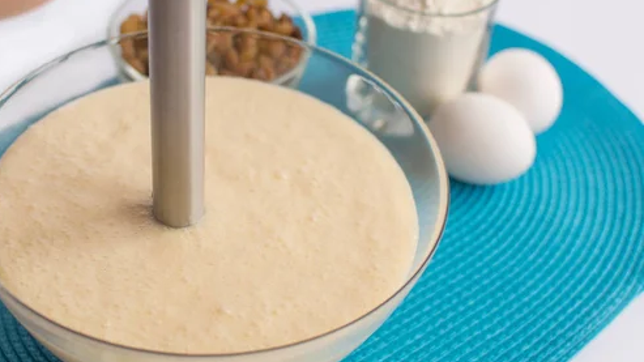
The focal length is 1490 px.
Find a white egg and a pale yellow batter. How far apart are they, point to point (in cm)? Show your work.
White egg: at (482, 139), depth ≈ 84.2 cm
Pale yellow batter: at (217, 269), depth ≈ 67.7 cm
Offset across the image ≈ 15.7 cm
Depth offset = 84.2 - 67.7 = 16.5 cm
Distance = sqrt(offset across the image^2 + depth offset^2) = sqrt(15.7^2 + 16.5^2) = 22.8 cm
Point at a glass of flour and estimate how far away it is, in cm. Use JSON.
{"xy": [425, 17], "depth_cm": 88.2}
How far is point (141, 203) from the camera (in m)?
0.714
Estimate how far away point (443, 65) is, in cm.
89.2
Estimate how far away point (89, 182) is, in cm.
72.2
